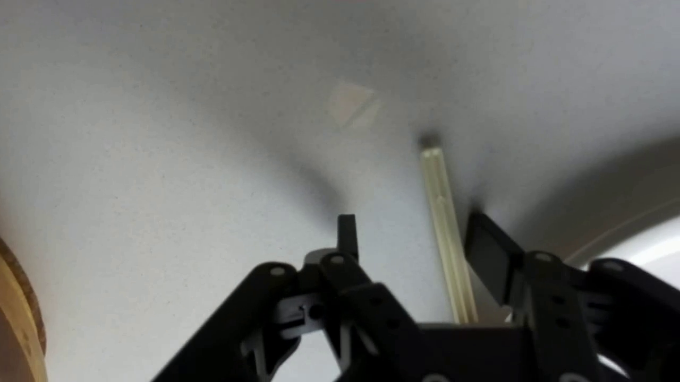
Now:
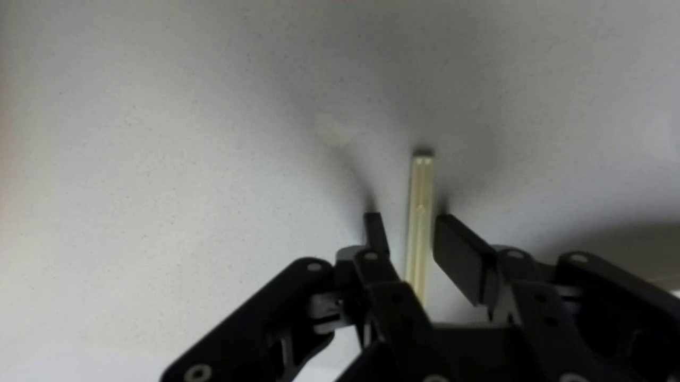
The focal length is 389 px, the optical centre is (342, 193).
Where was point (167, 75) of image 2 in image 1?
[129, 161]
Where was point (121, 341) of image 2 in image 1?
out of view
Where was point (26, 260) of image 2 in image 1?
[83, 349]
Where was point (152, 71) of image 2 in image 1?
[115, 162]
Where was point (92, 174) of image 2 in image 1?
[104, 264]
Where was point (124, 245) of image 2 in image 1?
[152, 315]
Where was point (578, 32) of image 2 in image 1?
out of view
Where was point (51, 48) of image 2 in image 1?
[30, 170]
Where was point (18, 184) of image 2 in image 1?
[51, 290]
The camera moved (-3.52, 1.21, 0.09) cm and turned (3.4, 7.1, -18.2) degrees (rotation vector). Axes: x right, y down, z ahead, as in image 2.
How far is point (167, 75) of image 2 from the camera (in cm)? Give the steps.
In image 1: (129, 161)
Lens distortion: small
Corrected for the turn = (129, 161) rotated by (-3.4, -7.1, 18.2) degrees = (84, 105)
Shift in x = 84 − 167 = -83 px
Pixels from centre = 84 − 342 = -258 px
Depth = (focal length × move right − pixels from centre × move ahead) / shift = (389 × (-3.52) − (-258) × 0.09) / (-83) = (-1369.28 − (-23.22)) / (-83) = -1346.06 / (-83) = 16.2 cm
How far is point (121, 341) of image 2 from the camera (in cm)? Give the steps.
In image 1: out of view, so can't triangulate
Estimated depth ≈ 19.2 cm
